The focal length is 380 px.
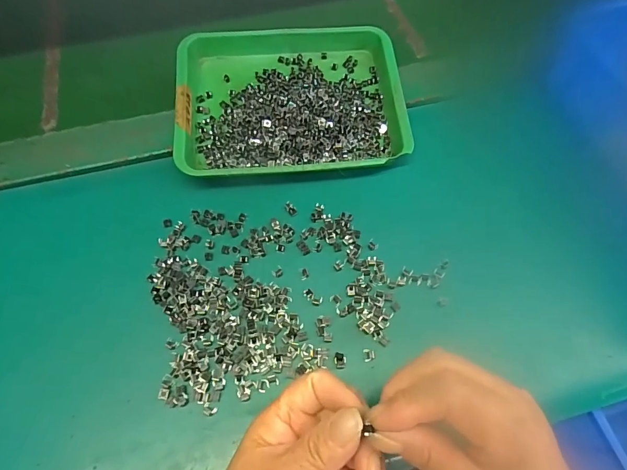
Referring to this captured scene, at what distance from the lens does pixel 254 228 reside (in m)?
0.331

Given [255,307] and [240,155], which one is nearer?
[255,307]

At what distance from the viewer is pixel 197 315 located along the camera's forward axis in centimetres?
29.2

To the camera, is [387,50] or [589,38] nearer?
[387,50]

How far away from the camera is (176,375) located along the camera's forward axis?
0.271 meters

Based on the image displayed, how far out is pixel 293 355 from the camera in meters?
0.279

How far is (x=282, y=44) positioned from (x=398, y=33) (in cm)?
14.3

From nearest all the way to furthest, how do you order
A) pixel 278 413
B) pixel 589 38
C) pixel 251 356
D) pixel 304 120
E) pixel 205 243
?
1. pixel 278 413
2. pixel 251 356
3. pixel 205 243
4. pixel 304 120
5. pixel 589 38

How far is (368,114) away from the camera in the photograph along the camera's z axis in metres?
0.378

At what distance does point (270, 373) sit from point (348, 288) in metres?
0.087

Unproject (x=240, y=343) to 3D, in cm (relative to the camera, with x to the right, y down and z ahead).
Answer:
(-5.4, 8.1, 28.2)

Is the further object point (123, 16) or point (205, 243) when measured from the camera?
point (123, 16)

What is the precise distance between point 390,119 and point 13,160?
357 millimetres

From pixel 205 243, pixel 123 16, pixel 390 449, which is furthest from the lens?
pixel 123 16

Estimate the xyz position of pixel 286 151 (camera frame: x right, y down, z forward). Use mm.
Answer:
(-25, -77, 351)

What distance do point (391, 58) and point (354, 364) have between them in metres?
0.298

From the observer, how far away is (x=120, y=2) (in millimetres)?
539

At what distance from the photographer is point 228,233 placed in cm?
32.9

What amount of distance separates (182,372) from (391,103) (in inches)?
11.88

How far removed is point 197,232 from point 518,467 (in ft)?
0.885

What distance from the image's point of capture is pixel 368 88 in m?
0.393

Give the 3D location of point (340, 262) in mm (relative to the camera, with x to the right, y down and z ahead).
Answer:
(22, 23, 312)

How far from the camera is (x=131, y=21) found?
0.526 m
